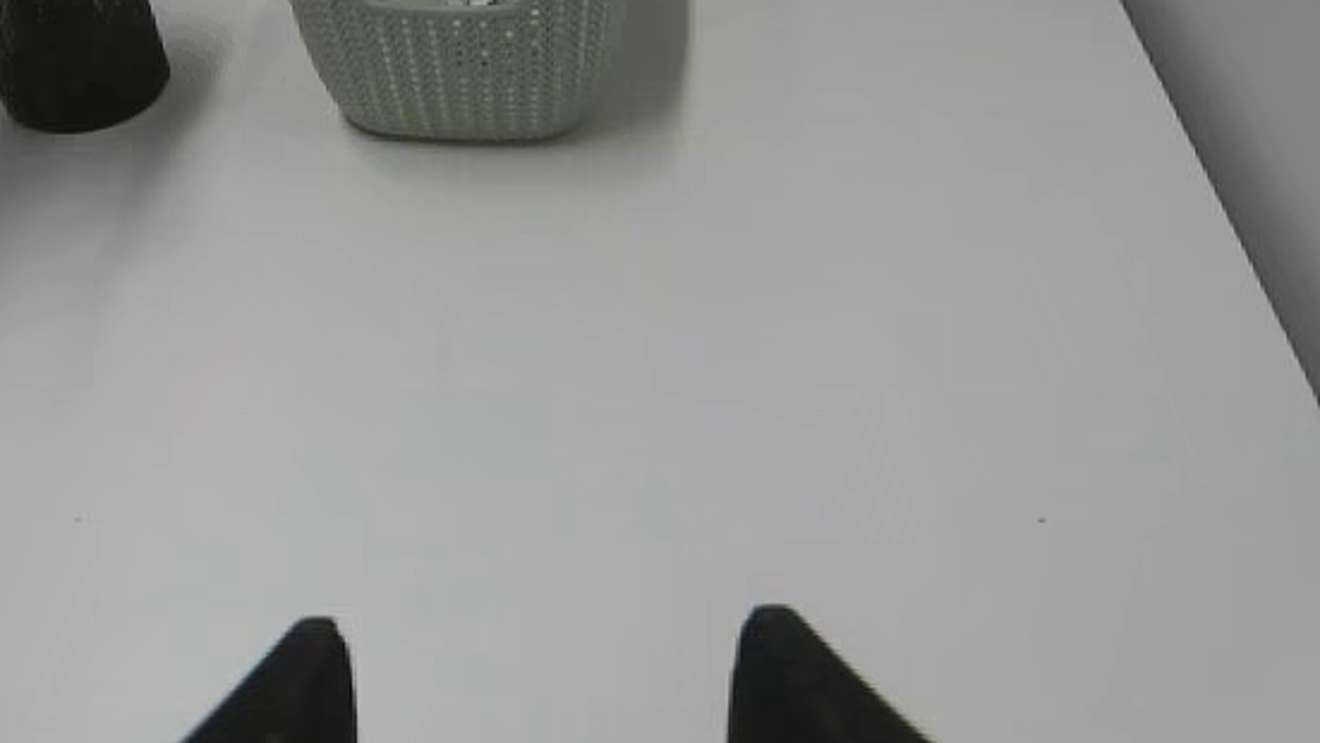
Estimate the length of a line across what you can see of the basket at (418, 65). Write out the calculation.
Physical size ~ 13.1 cm
Edges: (303, 34), (616, 34)
Size in pixels = 616 - 303 = 313 px
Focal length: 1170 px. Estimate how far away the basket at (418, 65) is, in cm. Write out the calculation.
Distance = focal length * physical size / size in pixels = 1170 * 13.1 / 313 = 49.0 cm
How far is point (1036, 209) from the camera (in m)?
0.489
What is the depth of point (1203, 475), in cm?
40.5
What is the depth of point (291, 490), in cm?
41.1
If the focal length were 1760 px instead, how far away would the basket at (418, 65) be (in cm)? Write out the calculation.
Distance = focal length * physical size / size in pixels = 1760 * 13.1 / 313 = 73.7 cm
